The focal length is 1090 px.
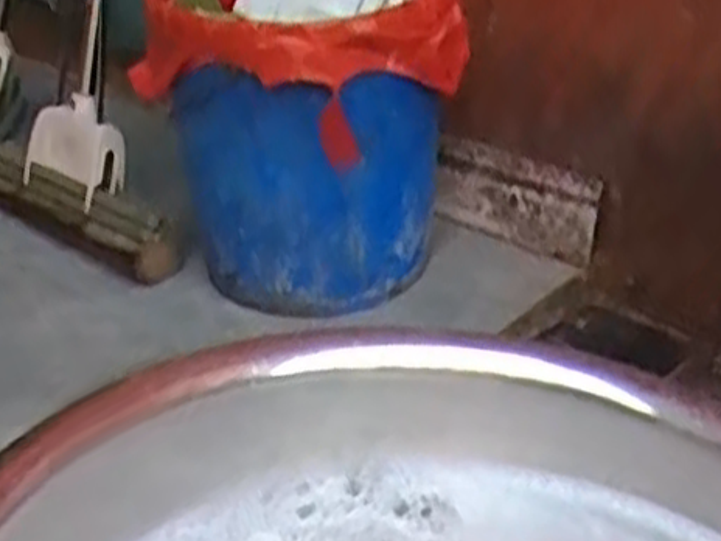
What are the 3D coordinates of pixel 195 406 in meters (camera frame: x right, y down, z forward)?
(-0.114, 0.094, 0.744)

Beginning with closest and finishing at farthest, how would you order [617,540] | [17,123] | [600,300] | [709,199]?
[617,540] < [709,199] < [600,300] < [17,123]

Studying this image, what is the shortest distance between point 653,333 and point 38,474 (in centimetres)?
74.3

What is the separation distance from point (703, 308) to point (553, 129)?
256mm

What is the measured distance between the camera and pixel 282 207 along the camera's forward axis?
3.532 feet

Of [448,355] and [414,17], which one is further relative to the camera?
[414,17]

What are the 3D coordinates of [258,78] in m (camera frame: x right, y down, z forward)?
(-0.090, -0.170, 0.961)

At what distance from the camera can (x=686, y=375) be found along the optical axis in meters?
1.17

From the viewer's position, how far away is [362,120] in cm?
101.5

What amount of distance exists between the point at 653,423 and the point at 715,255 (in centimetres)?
45.6

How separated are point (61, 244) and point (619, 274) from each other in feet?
2.19

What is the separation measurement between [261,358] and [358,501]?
4.86 inches

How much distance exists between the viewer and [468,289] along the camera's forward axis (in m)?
1.22

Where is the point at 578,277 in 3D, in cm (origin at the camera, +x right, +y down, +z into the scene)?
(24.6, 0.8, 122.8)

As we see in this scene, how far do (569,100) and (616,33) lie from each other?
0.285 ft

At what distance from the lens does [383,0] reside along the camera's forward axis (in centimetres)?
99.3

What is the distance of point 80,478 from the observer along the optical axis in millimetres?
692

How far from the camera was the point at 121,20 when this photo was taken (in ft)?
4.01

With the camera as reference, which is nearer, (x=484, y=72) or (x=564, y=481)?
(x=564, y=481)

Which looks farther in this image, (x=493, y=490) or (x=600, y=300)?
(x=600, y=300)

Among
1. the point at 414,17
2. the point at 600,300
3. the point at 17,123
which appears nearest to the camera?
the point at 414,17

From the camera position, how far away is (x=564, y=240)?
4.051ft

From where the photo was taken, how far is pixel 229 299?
1.15 m
